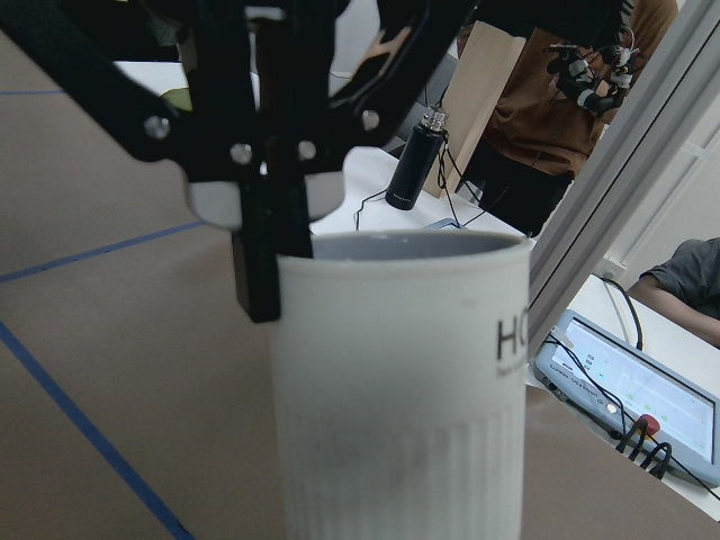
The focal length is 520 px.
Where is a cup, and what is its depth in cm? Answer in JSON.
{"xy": [398, 338], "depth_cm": 14.7}
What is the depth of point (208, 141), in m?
0.143
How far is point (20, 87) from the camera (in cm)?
82.9
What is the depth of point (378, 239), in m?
0.229
